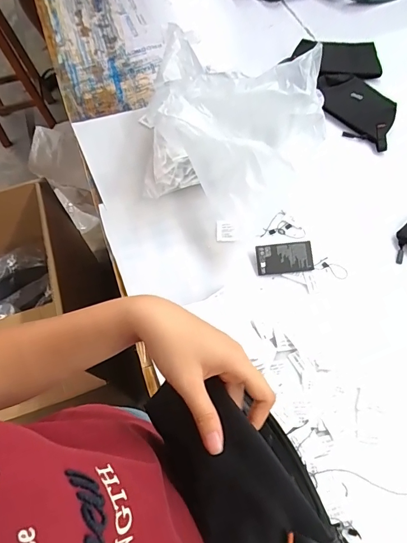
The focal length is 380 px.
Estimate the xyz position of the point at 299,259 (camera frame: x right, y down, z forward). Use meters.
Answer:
(0.156, -0.019, 0.622)

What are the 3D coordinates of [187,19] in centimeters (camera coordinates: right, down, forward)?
(-4.4, -69.7, 105.9)

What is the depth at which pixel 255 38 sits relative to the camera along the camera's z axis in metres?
0.978

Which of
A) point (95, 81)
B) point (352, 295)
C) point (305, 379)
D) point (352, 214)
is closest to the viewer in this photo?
point (305, 379)

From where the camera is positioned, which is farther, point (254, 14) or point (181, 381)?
point (254, 14)

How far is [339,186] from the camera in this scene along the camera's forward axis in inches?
27.03

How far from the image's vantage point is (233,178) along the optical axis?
0.611 meters

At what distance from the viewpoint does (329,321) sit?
581 millimetres

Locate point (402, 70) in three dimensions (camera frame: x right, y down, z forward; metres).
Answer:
(0.575, -0.582, 1.107)

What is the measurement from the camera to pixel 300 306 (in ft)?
1.953

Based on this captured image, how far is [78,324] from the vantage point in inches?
13.11

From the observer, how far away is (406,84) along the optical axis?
112.4 cm

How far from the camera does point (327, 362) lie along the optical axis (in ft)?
1.799

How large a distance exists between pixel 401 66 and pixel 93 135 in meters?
0.904

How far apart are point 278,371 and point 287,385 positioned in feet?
0.072

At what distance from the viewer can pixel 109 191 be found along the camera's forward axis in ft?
2.341

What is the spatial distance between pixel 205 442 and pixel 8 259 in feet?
3.078

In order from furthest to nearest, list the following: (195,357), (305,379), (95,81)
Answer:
(95,81) → (305,379) → (195,357)

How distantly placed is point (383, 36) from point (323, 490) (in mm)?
1152

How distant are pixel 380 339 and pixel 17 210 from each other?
3.120 feet

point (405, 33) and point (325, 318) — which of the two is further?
point (405, 33)

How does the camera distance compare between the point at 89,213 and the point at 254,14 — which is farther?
the point at 89,213

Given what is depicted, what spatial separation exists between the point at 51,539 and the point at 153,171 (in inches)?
25.47
